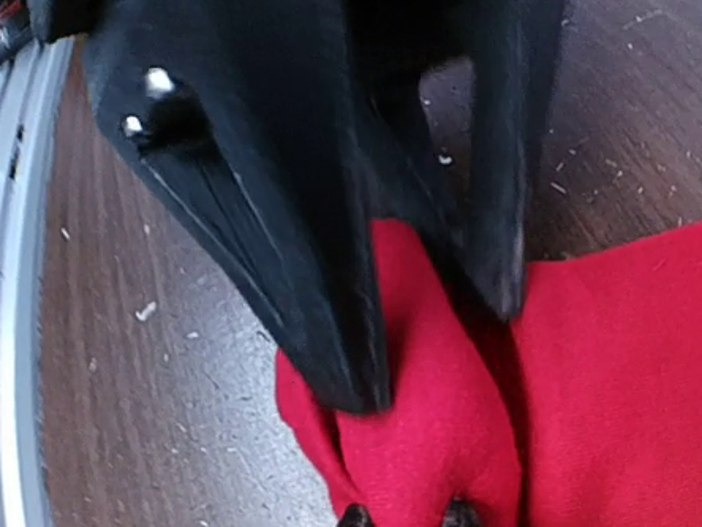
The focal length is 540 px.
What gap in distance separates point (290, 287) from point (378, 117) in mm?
57

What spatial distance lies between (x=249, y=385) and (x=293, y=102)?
0.092 meters

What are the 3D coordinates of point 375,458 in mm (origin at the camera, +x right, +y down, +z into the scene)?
(4, 32, 86)

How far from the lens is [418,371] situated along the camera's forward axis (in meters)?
0.090

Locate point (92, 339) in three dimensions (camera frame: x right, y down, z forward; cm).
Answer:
(-8.6, 2.6, 16.4)

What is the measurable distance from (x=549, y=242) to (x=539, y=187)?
0.017 meters

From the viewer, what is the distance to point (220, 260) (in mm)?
101

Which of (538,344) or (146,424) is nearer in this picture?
(538,344)

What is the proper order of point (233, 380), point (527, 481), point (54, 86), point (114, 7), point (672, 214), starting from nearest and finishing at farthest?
point (114, 7) < point (527, 481) < point (672, 214) < point (233, 380) < point (54, 86)

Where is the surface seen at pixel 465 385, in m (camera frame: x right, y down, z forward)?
(0.020, 0.021, 0.090)

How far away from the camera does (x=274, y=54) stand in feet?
0.199

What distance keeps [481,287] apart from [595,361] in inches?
1.17

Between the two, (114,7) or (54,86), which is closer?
(114,7)

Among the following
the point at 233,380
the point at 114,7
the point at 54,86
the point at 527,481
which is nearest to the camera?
the point at 114,7

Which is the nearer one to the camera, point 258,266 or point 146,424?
point 258,266

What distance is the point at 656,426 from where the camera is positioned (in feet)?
0.306

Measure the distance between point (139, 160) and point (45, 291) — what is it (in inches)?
4.66

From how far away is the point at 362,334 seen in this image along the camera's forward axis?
0.083 m

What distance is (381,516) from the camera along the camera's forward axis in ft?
0.263

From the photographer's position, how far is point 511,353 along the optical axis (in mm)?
109

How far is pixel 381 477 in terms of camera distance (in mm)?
84

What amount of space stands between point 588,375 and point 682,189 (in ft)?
0.195

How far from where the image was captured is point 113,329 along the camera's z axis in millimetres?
163
